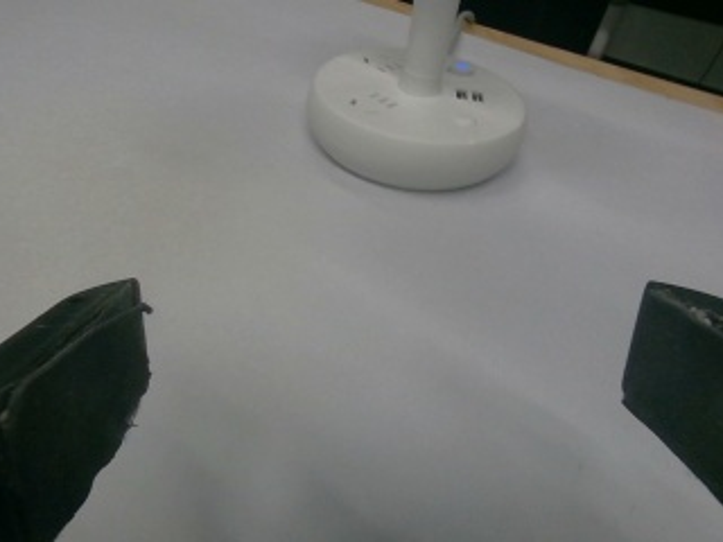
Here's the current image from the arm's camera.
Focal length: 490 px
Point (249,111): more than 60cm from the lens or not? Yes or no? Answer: no
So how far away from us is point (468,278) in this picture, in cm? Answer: around 21cm
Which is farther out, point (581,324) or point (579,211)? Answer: point (579,211)
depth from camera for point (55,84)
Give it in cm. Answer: around 28cm
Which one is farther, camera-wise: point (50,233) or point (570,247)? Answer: point (570,247)
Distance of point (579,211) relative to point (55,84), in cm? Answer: around 31cm
